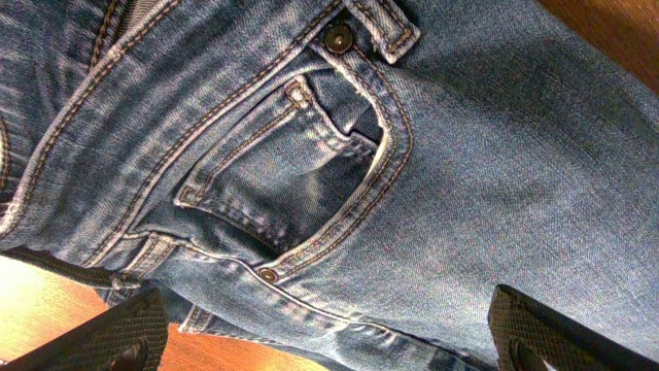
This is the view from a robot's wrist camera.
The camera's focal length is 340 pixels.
Prompt: The jeans @ (x=289, y=179) are to the right of the end effector, true?
Response: no

Prompt: If we only count the gripper's forward direction, how far is the metal rivet @ (x=340, y=34) from the fingertips? Use inches. Reply in plain English.
Response: The approach depth from the fingertips to the metal rivet @ (x=340, y=34) is about 3.6 inches.

Prompt: gripper pushed 6 inches where it points... still short of the jeans @ (x=289, y=179)?
Response: no

Prompt: What's the sideways correction so the jaws line up with the metal rivet @ (x=340, y=34)? Use inches. Reply in plain English.
Response: The side offset from the fingertips to the metal rivet @ (x=340, y=34) works out to 0.2 inches right.

Prompt: Along the hand's up/down axis, how far is the metal rivet @ (x=340, y=34) from the gripper's pointing line? Use inches. Reply in plain English.
Response: According to the wrist camera, the metal rivet @ (x=340, y=34) sits relative to the claw's center line at 2.7 inches up.

